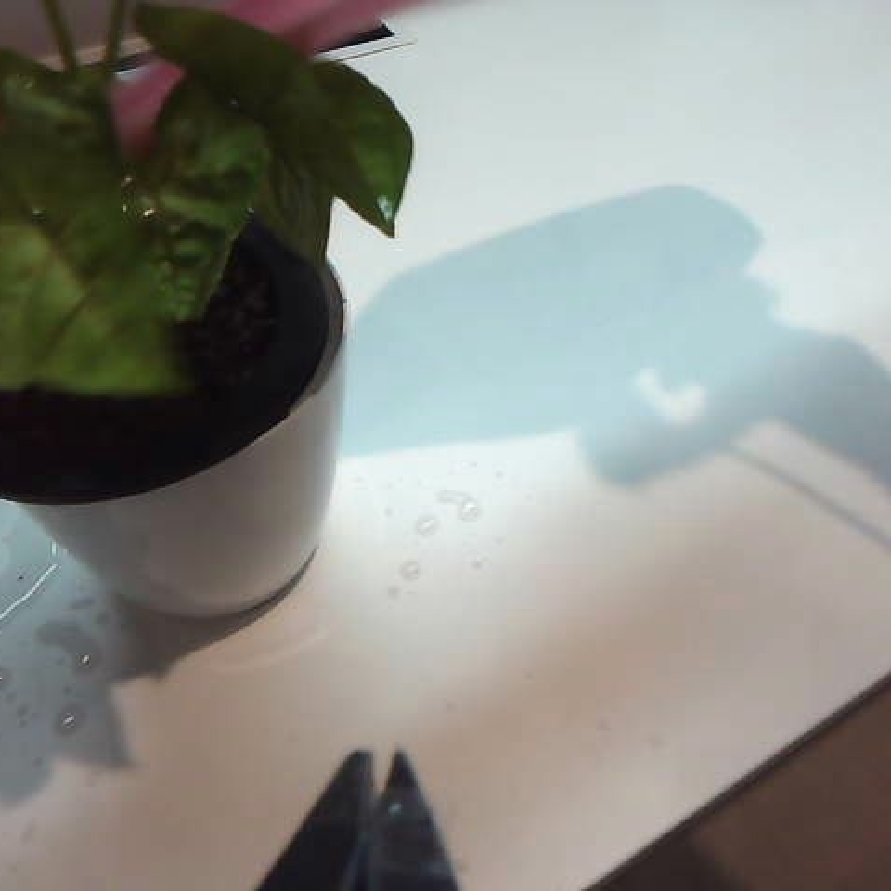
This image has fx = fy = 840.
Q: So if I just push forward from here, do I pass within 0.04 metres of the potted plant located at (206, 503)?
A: no
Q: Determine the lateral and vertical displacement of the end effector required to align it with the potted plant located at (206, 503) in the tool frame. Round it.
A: left 0.07 metres / down 0.06 metres
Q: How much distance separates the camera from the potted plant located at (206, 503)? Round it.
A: 0.26 metres
